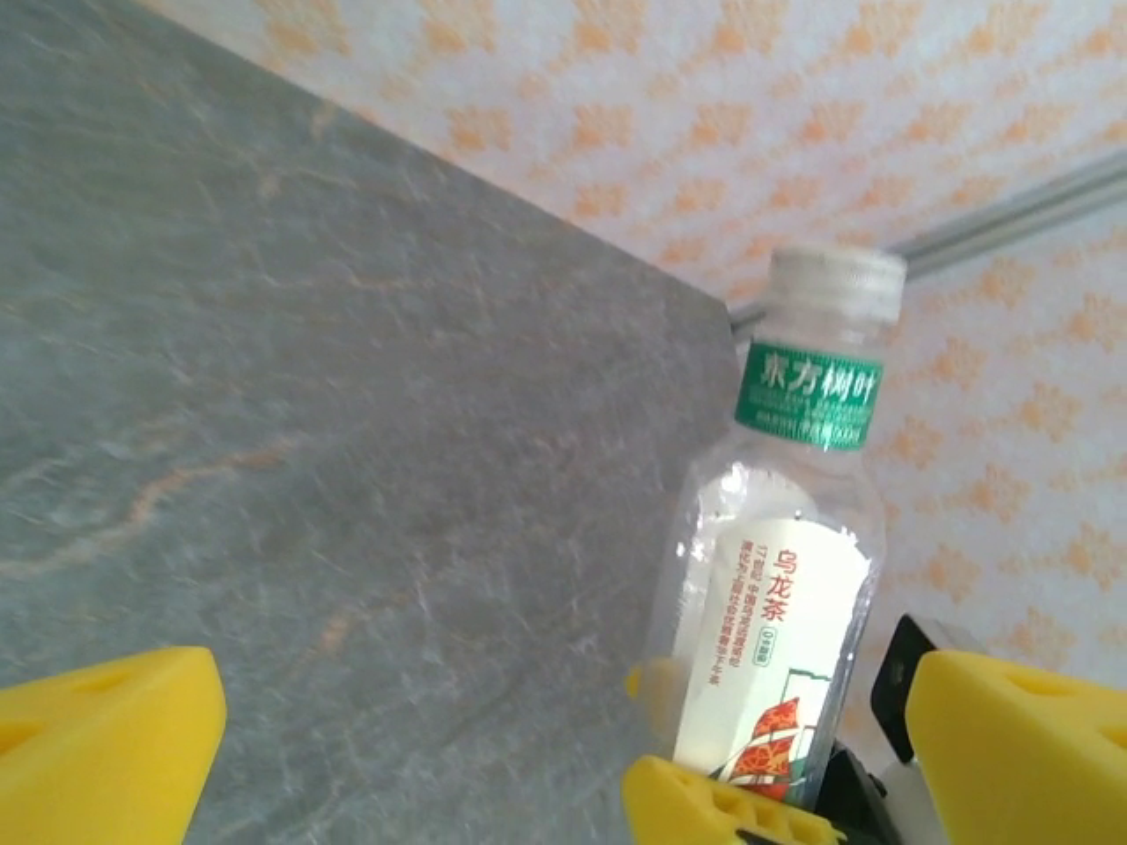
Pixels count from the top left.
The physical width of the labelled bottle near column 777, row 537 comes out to 6.0 centimetres.
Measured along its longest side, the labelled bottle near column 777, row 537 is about 16.6 centimetres.
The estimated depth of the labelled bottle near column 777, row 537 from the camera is 19.7 centimetres.
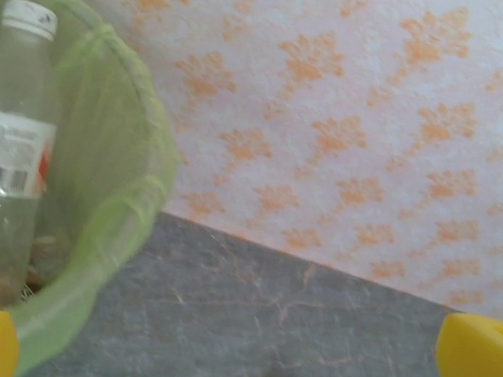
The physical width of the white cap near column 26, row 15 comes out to 1.7 centimetres.
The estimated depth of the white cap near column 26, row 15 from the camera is 26.3 centimetres.
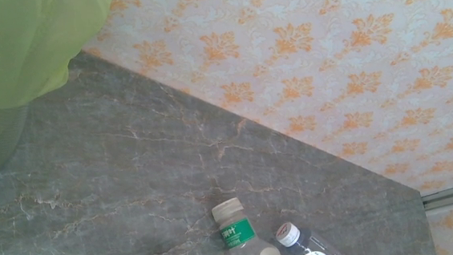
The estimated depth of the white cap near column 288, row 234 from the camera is 44.4 centimetres.
